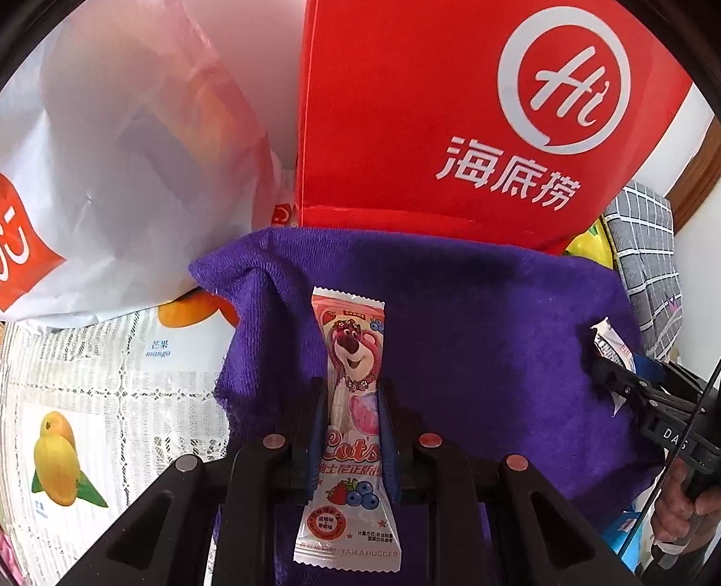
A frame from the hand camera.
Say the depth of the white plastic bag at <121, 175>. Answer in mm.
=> 67 mm from the camera.
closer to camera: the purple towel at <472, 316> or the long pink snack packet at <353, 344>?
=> The closer one is the long pink snack packet.
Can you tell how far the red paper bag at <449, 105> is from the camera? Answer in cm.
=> Somewhere near 9.5 cm.
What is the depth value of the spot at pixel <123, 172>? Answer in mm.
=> The camera is 68 mm from the spot at pixel <123, 172>.
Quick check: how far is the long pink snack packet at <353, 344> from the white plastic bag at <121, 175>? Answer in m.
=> That's roughly 0.115 m.
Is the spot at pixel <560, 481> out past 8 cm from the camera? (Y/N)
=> Y
